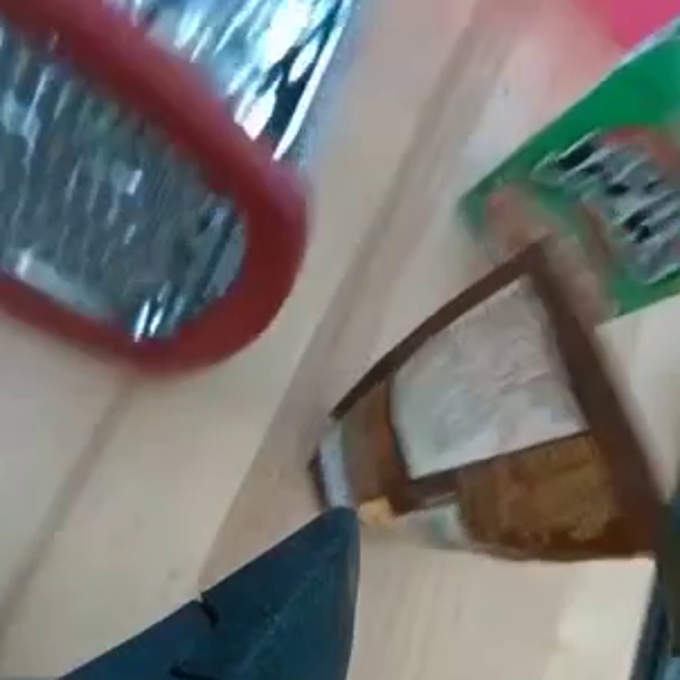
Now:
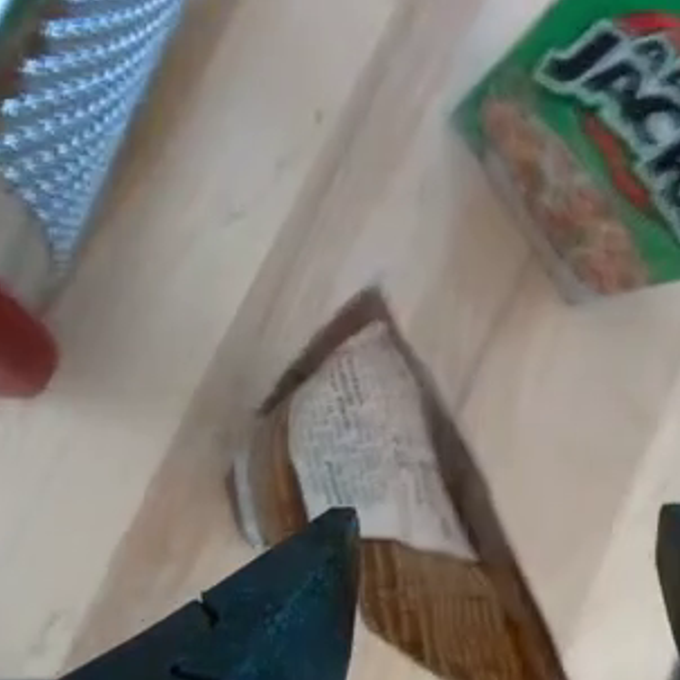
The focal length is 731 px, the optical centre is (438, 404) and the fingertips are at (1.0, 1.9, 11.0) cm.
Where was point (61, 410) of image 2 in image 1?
[188, 404]
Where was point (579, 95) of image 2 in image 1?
[568, 184]
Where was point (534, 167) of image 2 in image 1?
[526, 237]
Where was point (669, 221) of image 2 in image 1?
[628, 268]
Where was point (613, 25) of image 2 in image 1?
[598, 135]
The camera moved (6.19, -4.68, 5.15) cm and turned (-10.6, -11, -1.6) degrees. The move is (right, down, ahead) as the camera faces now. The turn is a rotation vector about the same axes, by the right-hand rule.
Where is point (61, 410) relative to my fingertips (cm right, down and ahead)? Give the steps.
Match in image 1: (188, 404)
Lens distortion: small
With the camera's turn undone = (188, 404) rotated by (10.6, 11, 1.6) degrees = (336, 265)
Disparity in x = 336 - 61 = 275 px
Pixels from centre = 336 - 438 = -102 px
Depth = (focal length × move right - pixels from centre × move ahead) / disparity = (731 × 6.19 - (-102) × 5.15) / 275 = (4524.89 - (-525.3)) / 275 = 5050.19 / 275 = 18.4 cm
Right of the camera = (x - centre x) × depth / focal length = (61 - 438) × 18.4 / 731 = -9.5 cm
Down from the camera = (y - centre y) × depth / focal length = (410 - 404) × 18.4 / 731 = 0.2 cm
From the fingertips = (right, down, depth) - fingertips = (-9.5, 0.2, 18.4) - (1.0, 1.9, 11.0) = (-10.5, -1.7, 7.4) cm
Between the fingers? no
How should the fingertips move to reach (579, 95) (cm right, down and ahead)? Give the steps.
Match in image 1: (568, 184)
Lens distortion: small
With the camera's turn undone = (568, 184) rotated by (10.6, 11, 1.6) degrees = (747, 13)
Disparity in x = 747 - 579 = 168 px
Pixels from centre = 747 - 438 = 309 px
Depth = (focal length × move right - pixels from centre × move ahead) / disparity = (731 × 6.19 - 309 × 5.15) / 168 = (4524.89 - 1591.35) / 168 = 2933.54 / 168 = 17.5 cm
Right of the camera = (x - centre x) × depth / focal length = (579 - 438) × 17.5 / 731 = 3.4 cm
Down from the camera = (y - centre y) × depth / focal length = (95 - 404) × 17.5 / 731 = -7.4 cm
From the fingertips = (right, down, depth) - fingertips = (3.4, -7.4, 17.5) - (1.0, 1.9, 11.0) = (2.4, -9.3, 6.5) cm
Between the fingers? no
